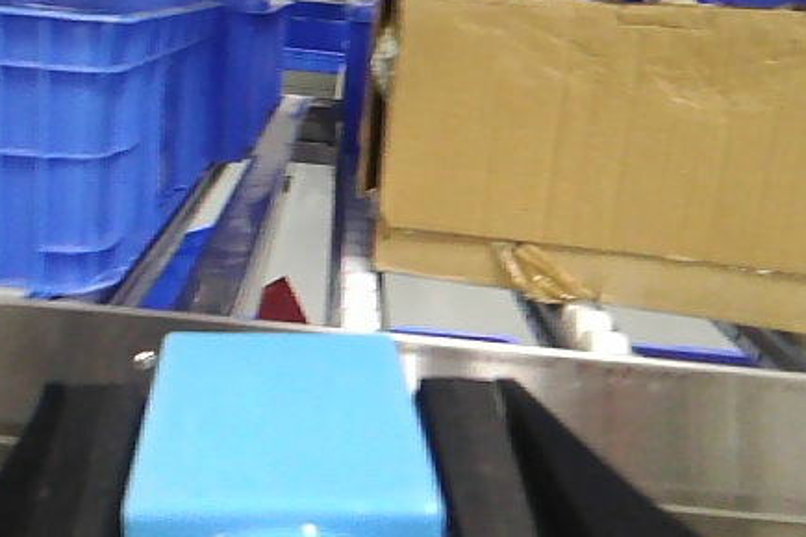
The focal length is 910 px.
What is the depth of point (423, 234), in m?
0.62
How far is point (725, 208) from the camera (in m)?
0.58
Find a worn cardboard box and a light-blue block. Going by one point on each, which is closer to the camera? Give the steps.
Worn cardboard box: at (660, 156), depth ≈ 57.7 cm
Light-blue block: at (286, 508), depth ≈ 8.3 cm
Comparison: 8.3 < 57.7
Closer to the camera: light-blue block
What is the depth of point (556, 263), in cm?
60.5
